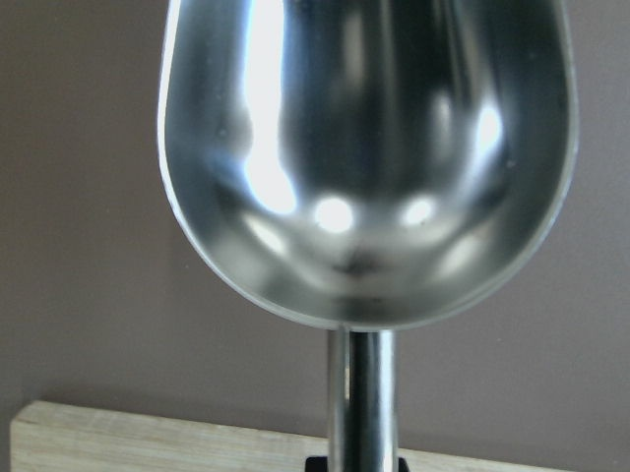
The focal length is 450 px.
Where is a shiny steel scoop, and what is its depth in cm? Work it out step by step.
Location: (366, 156)
Endpoints: (160, 166), (572, 166)
Apparent size = 572 - 160 = 412 px
True size ≈ 12.3 cm
Depth = focal length × true size / apparent size = 450 × 12.3 / 412 = 13.4 cm
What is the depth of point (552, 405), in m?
0.219
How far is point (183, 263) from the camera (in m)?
0.205
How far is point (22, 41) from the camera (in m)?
0.184
